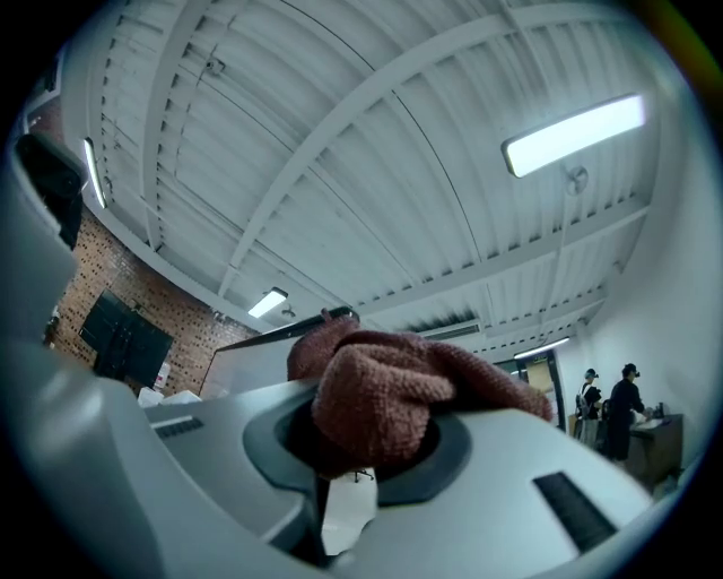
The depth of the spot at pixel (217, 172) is 1.07 metres.
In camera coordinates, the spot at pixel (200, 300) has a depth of 2.29 metres.
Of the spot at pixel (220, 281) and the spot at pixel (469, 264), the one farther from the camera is the spot at pixel (220, 281).
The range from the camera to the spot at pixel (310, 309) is 2.79 metres.
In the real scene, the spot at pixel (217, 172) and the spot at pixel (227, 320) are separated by 2.42 metres, point to point.
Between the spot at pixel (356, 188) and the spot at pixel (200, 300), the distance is 3.03 metres.
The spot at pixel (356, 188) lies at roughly 1.15 metres from the camera.
